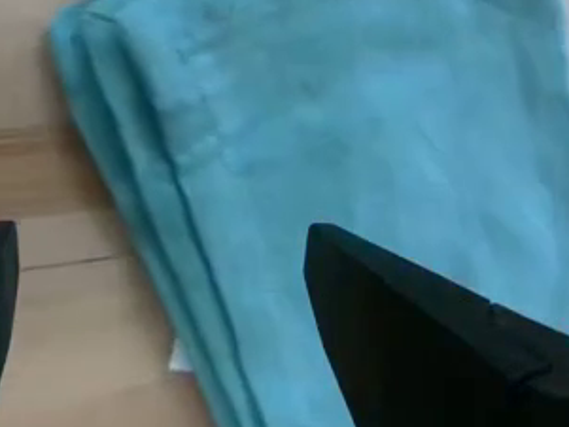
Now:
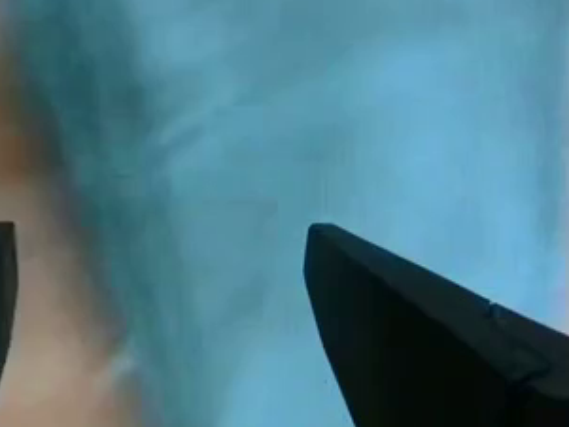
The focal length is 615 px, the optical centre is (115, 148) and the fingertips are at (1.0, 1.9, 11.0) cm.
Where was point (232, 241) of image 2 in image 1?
[264, 252]
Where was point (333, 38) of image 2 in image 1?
[331, 65]
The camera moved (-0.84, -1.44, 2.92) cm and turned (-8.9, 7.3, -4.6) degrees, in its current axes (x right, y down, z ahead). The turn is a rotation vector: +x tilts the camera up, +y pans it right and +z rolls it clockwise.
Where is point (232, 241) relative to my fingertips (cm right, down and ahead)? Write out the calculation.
Same point in image 1: (264, 252)
Lens distortion: small
Without the rotation = (264, 252) rotated by (8.9, -7.3, 4.6) degrees = (177, 162)
Disparity in y = 162 - 241 = -79 px
Pixels from centre = 162 - 148 = 14 px
Depth = (focal length * move down - pixels from centre * move ahead) / disparity = (615 * (-1.44) - 14 * 2.92) / (-79) = (-885.6 - 40.88) / (-79) = -926.48 / (-79) = 11.7 cm
Right of the camera = (x - centre x) * depth / focal length = (232 - 115) * 11.7 / 615 = 2.2 cm
Down from the camera = (y - centre y) * depth / focal length = (241 - 148) * 11.7 / 615 = 1.8 cm
From the fingertips = (right, down, depth) - fingertips = (2.2, 1.8, 11.7) - (1.0, 1.9, 11.0) = (1.2, -0.1, 0.7) cm
Between the fingers? maybe
